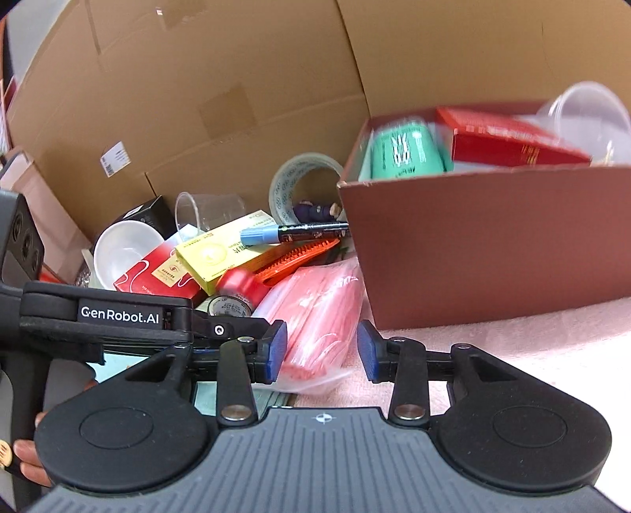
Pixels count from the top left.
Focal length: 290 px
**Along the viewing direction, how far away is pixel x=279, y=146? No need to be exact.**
The camera is 33cm from pixel x=279, y=146.

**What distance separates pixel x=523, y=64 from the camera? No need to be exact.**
Roughly 21cm from the viewpoint.

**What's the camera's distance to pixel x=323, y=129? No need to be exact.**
The depth is 31cm.

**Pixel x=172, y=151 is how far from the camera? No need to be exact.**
Depth: 36cm.

